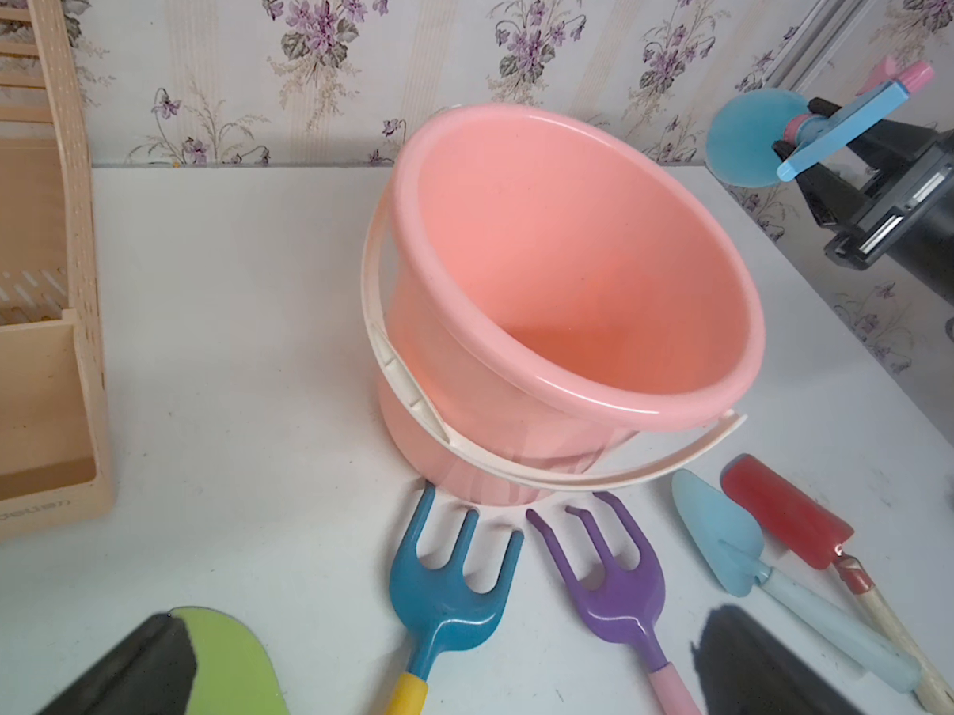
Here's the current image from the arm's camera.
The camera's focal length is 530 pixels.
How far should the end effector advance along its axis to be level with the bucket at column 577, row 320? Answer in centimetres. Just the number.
31.7
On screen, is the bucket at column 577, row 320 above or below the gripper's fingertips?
Above
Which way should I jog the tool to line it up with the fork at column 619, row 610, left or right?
right
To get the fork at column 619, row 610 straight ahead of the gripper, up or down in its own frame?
down
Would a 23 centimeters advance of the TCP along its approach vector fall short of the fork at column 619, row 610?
No
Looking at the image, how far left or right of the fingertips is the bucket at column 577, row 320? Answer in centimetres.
right by 10.2
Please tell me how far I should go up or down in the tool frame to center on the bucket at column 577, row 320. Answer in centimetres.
down by 9.4
